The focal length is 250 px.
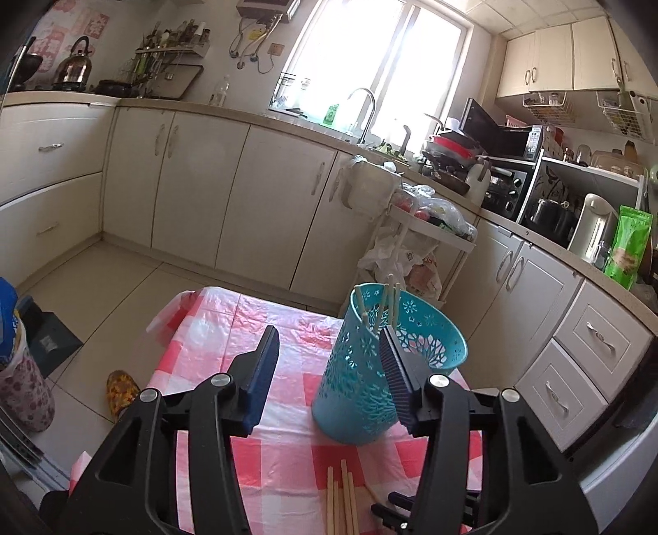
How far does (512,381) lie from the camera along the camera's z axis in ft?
2.166

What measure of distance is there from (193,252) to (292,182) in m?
0.575

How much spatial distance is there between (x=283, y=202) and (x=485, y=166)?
3.475ft

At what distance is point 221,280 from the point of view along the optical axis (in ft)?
3.807

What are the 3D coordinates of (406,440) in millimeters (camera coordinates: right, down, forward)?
(105, 228, 267)

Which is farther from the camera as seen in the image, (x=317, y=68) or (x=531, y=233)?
(x=317, y=68)

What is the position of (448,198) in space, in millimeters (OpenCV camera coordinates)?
(562, -320, 1054)

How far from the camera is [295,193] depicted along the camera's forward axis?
1.010m

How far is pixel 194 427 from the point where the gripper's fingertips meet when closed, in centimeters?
8.6

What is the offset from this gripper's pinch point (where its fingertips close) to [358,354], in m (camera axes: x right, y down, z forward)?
(0.026, 0.038, 0.073)

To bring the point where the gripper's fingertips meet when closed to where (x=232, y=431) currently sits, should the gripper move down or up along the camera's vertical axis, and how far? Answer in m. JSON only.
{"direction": "down", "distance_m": 0.018}

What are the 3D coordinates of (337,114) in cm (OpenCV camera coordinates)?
(6.7, -95.7, 138.4)

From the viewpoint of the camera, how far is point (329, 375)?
0.797ft

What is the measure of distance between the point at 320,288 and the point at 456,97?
158.4 centimetres

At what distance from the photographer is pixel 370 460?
9.02 inches

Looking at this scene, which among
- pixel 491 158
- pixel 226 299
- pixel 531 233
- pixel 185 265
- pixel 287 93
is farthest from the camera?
pixel 287 93

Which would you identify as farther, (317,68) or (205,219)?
(317,68)

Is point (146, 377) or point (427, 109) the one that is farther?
point (427, 109)

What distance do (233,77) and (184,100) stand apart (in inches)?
13.37

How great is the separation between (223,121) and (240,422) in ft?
3.583

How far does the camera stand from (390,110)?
142.6 centimetres

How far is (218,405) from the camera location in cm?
6.6

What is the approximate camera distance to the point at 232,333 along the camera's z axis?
0.345 meters

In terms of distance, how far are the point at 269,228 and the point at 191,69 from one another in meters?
1.237

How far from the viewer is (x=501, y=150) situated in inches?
48.07

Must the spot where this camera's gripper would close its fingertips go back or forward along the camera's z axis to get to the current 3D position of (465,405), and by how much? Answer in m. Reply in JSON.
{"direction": "back", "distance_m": 0.068}

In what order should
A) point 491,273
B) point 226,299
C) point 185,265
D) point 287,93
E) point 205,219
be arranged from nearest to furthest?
1. point 226,299
2. point 491,273
3. point 205,219
4. point 185,265
5. point 287,93
